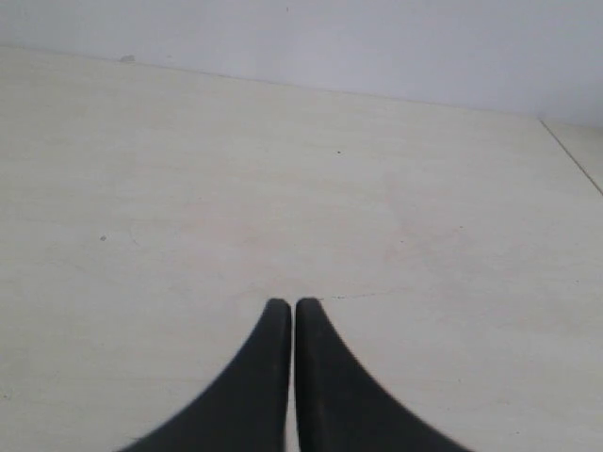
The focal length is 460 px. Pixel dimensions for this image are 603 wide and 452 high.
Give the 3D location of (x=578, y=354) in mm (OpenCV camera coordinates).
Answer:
(201, 107, 338)

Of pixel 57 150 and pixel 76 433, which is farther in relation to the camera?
pixel 57 150

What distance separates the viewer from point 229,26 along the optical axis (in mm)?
603

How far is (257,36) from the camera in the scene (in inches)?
24.02

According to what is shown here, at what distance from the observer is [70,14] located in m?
0.602

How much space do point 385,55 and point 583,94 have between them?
28.7cm

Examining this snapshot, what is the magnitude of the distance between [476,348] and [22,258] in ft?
1.085

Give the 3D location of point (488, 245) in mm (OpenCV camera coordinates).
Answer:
(172, 36, 426)

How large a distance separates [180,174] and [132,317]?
0.175m

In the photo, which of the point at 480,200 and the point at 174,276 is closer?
the point at 174,276

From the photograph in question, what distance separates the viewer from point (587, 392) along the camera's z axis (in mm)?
313

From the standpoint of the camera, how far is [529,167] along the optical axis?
22.10 inches

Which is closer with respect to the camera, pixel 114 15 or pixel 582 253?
pixel 582 253

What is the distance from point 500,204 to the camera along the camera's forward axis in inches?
19.10

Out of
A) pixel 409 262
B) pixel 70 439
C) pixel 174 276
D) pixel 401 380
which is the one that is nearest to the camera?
pixel 70 439

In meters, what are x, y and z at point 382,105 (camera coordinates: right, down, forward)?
(0.114, -0.140, 0.648)

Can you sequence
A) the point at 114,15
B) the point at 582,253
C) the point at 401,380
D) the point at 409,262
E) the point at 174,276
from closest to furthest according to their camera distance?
the point at 401,380 → the point at 174,276 → the point at 409,262 → the point at 582,253 → the point at 114,15

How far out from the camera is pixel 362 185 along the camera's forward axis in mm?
478

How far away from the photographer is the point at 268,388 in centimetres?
7.6

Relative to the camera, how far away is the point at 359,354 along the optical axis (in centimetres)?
31.1

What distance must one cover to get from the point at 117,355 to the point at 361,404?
255 millimetres

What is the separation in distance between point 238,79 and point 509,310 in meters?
0.463

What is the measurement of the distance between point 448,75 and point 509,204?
23.3 centimetres
